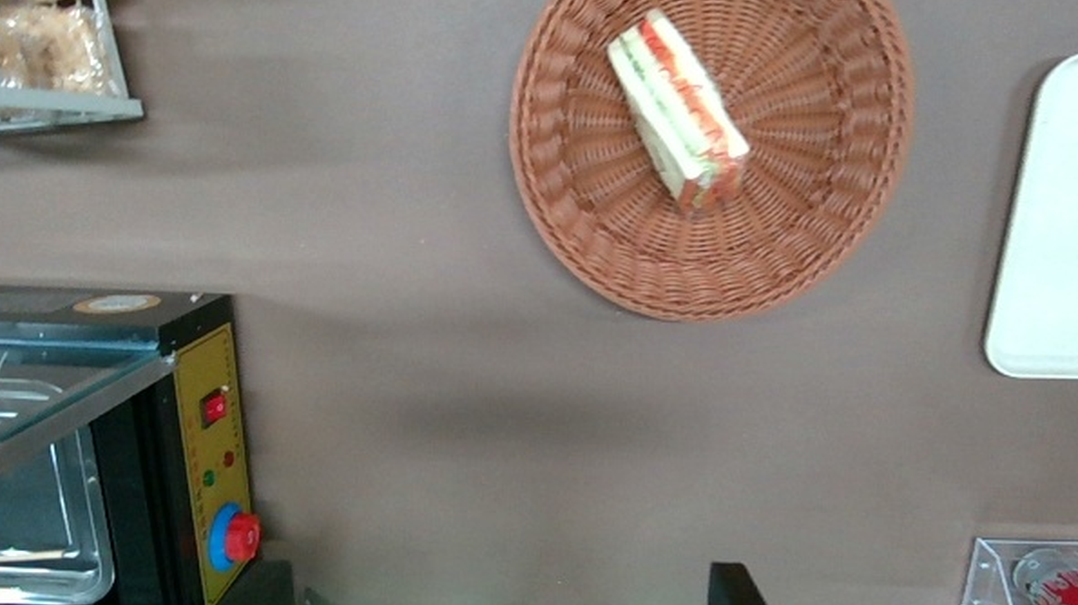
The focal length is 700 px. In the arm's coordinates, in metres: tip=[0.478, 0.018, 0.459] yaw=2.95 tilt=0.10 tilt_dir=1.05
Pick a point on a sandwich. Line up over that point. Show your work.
Sandwich: pixel (678, 113)
Going straight down, the gripper lands at: (559, 269)
Gap right in the picture ≈ 0.083 m
Gap up in the picture ≈ 0.122 m
Picture right, in the arm's axes = (cos(yaw), sin(yaw)) = (cos(2.95), sin(2.95)) = (-0.982, 0.190)
Picture up, in the arm's axes = (-sin(yaw), cos(yaw)) = (-0.190, -0.982)
Move = gap right × picture right + gap up × picture up = 0.083 × (-0.982, 0.190) + 0.122 × (-0.190, -0.982) = (-0.105, -0.104) m
Target = tip + move = (0.478, 0.018) + (-0.105, -0.104) = (0.373, -0.086) m
Length of the move = √((-0.105)² + (-0.104)²) = 0.148 m
Lined up to begin with (within 0.02 m)? 0.148 ≥ 0.02, so no
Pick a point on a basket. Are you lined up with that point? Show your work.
Basket: pixel (573, 212)
Going straight down, the gripper lands at: (559, 269)
Gap right in the picture ≈ 0.012 m
Gap up in the picture ≈ 0.050 m
Picture right, in the arm's axes = (cos(yaw), sin(yaw)) = (cos(2.95), sin(2.95)) = (-0.982, 0.190)
Picture up, in the arm's axes = (-sin(yaw), cos(yaw)) = (-0.190, -0.982)
Move = gap right × picture right + gap up × picture up = 0.012 × (-0.982, 0.190) + 0.050 × (-0.190, -0.982) = (-0.021, -0.047) m
Target = tip + move = (0.478, 0.018) + (-0.021, -0.047) = (0.457, -0.029) m
Length of the move = √((-0.021)² + (-0.047)²) = 0.051 m
Lined up (within 0.02 m)? 0.051 ≥ 0.02, so no
